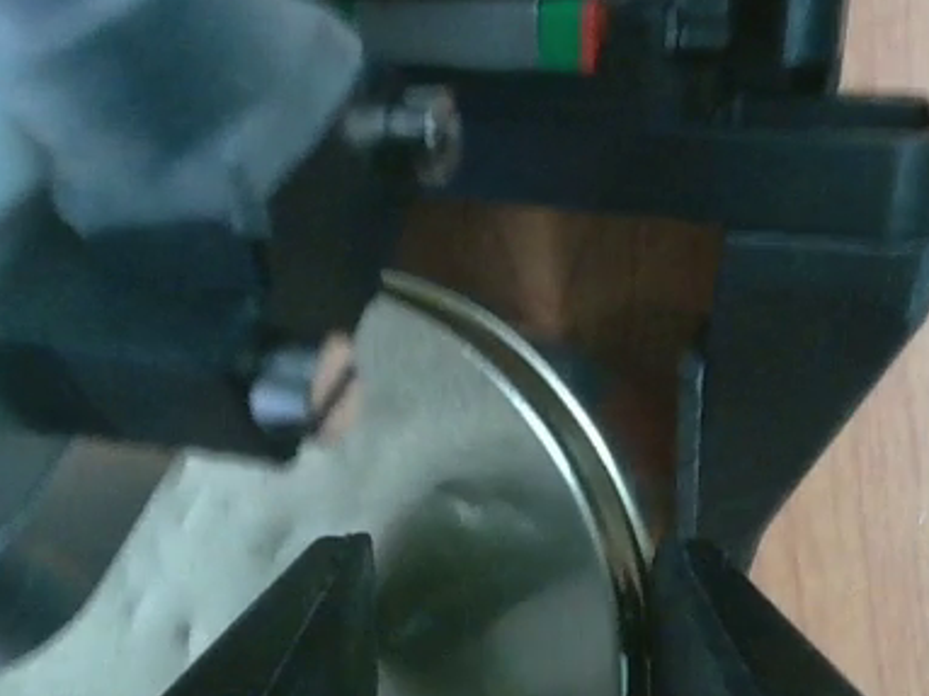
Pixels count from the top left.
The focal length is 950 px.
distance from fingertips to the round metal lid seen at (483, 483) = 0.5 inches
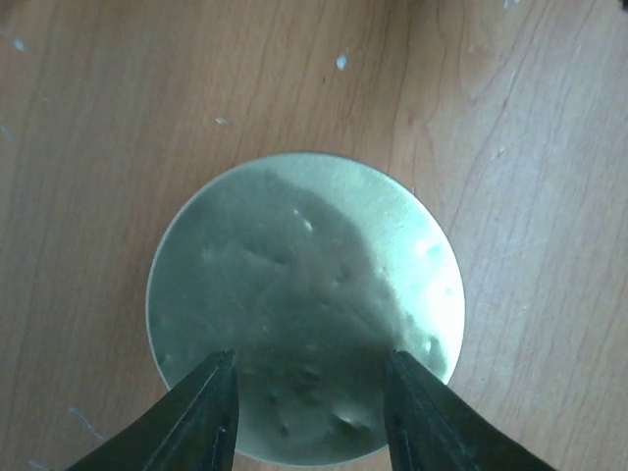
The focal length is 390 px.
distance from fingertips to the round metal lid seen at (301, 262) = 1.1 inches
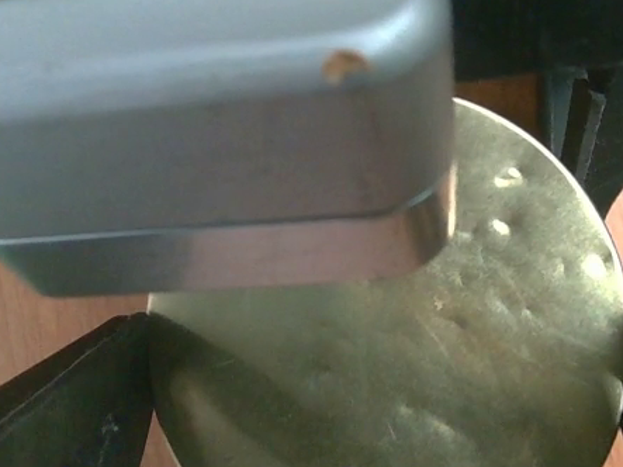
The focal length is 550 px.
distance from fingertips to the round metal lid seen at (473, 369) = 0.6 inches
